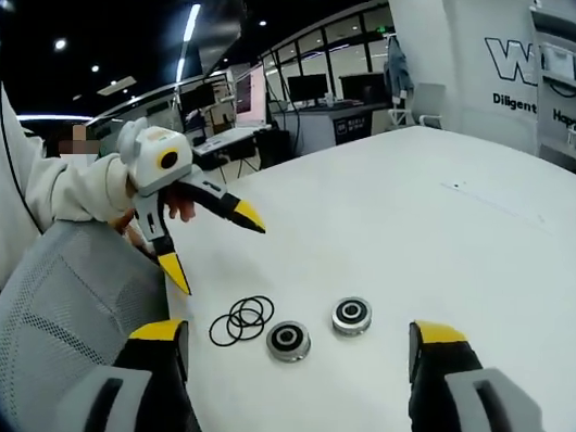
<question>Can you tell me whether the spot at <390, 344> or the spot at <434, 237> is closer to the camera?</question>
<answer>I'd say the spot at <390, 344>.</answer>
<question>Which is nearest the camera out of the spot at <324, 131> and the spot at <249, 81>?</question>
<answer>The spot at <249, 81> is closer to the camera.</answer>
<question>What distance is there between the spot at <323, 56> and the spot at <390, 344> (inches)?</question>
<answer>I get 185.7 in.</answer>
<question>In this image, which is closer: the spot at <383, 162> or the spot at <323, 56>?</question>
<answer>That would be the spot at <383, 162>.</answer>
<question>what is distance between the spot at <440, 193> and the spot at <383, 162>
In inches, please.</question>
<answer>Around 9.0 in, point to point.</answer>
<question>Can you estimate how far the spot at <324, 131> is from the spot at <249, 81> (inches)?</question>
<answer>Just about 60.3 in.</answer>
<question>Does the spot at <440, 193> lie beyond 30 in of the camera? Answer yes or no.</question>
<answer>no</answer>
